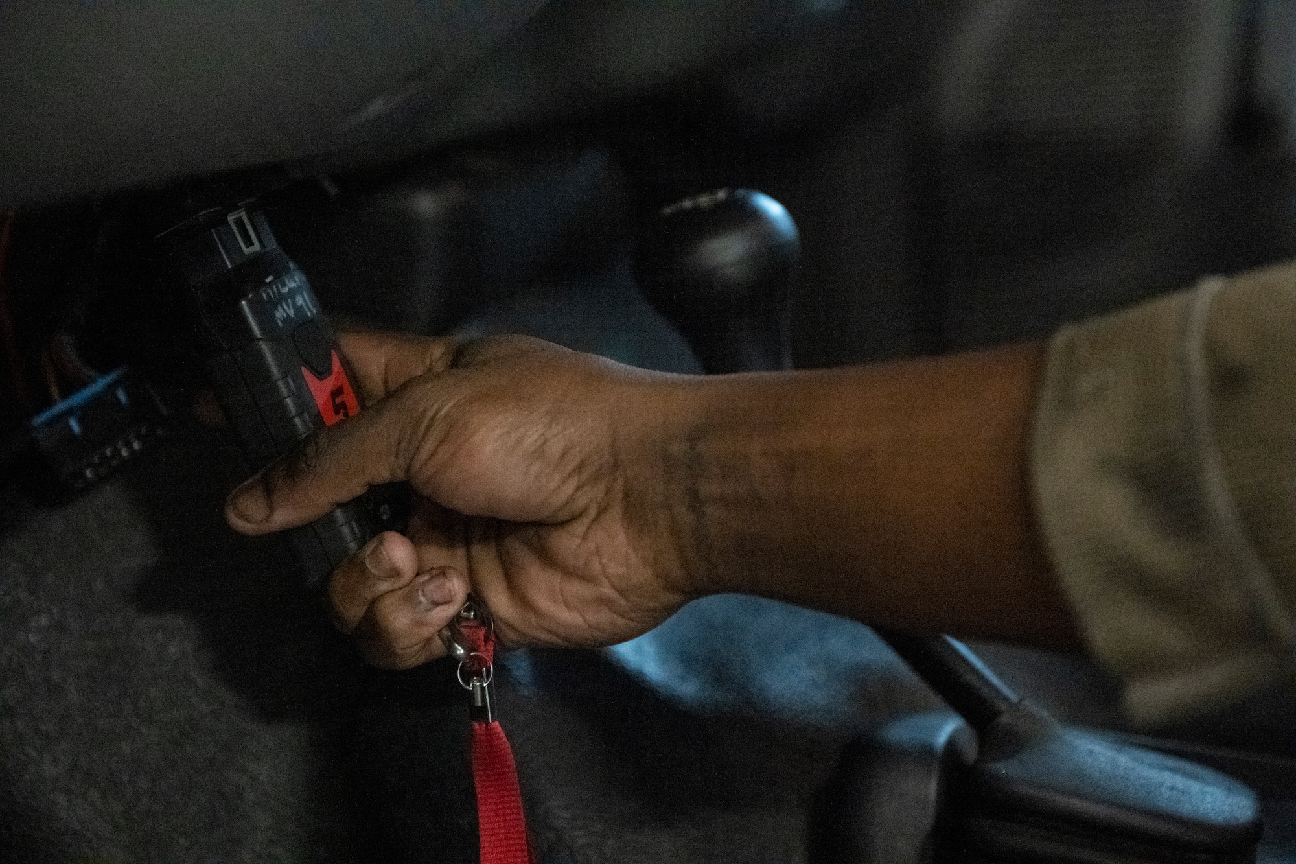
1. What's the distance to the black gear shift knob near (723, 277) from the camera position? Give it in cm. Roughly is fine. Reply in plain English.
Roughly 68 centimeters from the viewpoint.
2. Point (1110, 552) vs point (779, 465): is the first one nearer the camera?
Yes
3. Point (44, 72) vs the black handheld scanner device near (273, 365): is the first one nearer the camera?
Yes
4. What's the distance to point (1287, 170) from the camera position? Give it in cm. Roughly is fine. Reply in plain English.
Looks like 75 centimeters.
